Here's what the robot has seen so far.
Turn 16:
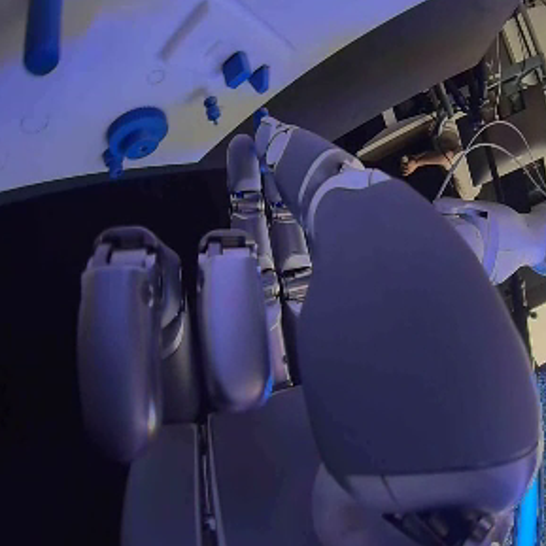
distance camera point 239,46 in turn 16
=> 6.9 inches
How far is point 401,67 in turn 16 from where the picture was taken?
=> 13.2 inches
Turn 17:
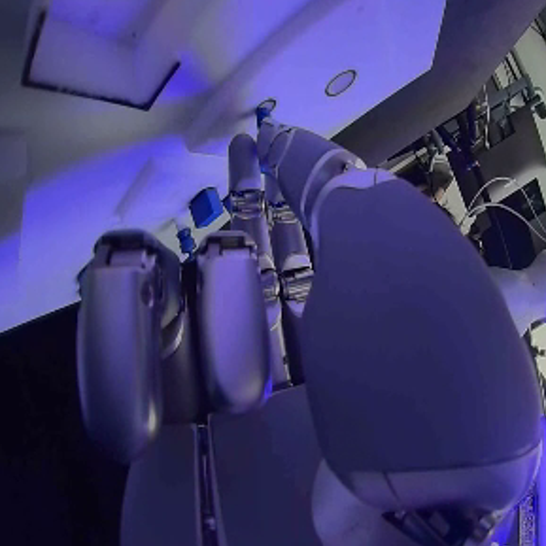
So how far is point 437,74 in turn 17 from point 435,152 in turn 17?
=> 52.5 inches
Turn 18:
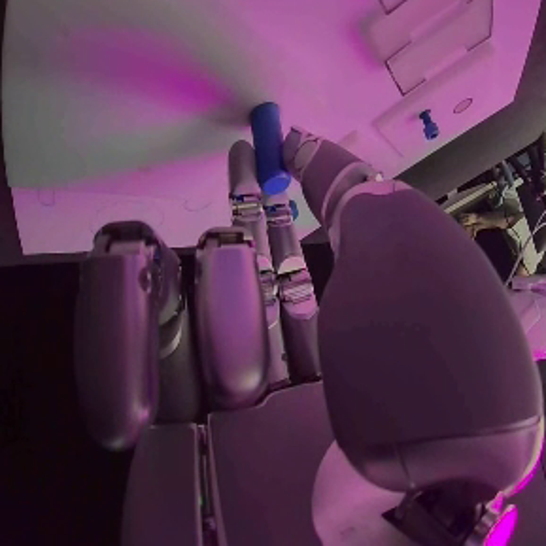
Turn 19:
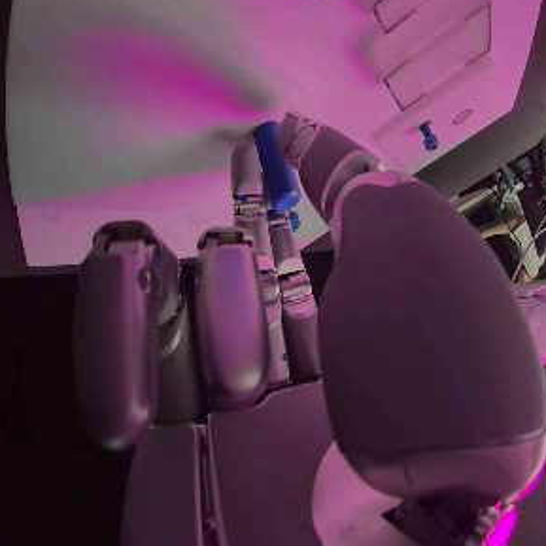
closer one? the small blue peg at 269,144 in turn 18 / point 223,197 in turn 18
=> the small blue peg at 269,144 in turn 18
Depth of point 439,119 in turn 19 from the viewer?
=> 6.8 inches
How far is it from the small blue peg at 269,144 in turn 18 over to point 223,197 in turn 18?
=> 4.1 inches
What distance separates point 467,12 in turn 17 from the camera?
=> 4.2 inches
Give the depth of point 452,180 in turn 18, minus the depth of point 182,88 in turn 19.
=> 14.0 inches
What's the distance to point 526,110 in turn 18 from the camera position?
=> 8.8 inches
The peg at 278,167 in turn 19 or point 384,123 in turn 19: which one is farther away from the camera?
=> point 384,123 in turn 19
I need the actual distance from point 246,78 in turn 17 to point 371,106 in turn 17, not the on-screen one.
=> 6.2 inches
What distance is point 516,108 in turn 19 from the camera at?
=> 7.9 inches
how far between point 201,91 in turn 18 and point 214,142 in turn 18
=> 1.6 inches
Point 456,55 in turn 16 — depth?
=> 13.3 inches
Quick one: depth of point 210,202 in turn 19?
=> 8.1 inches
